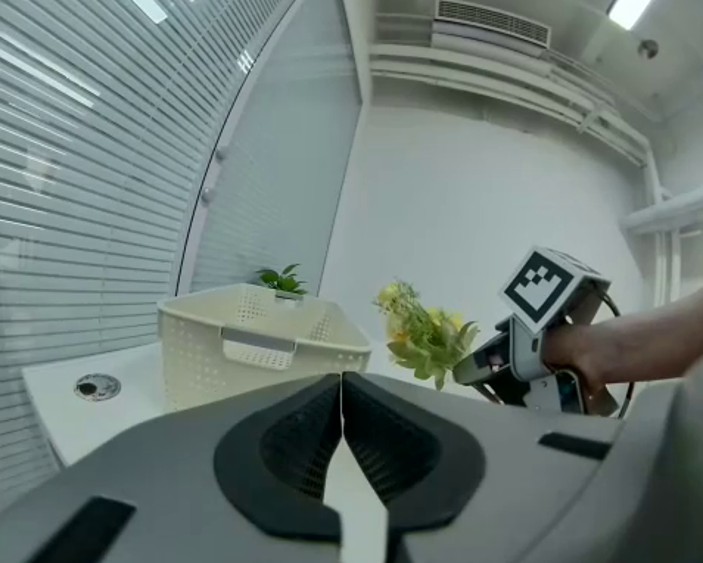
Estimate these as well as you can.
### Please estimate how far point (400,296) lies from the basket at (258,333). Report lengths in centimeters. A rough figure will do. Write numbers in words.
Twenty-three centimetres

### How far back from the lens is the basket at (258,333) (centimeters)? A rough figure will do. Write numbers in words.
Twenty centimetres

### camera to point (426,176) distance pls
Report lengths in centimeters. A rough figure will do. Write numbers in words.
One hundred sixty-two centimetres

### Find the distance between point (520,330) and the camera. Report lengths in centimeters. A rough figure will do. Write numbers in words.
Seventeen centimetres

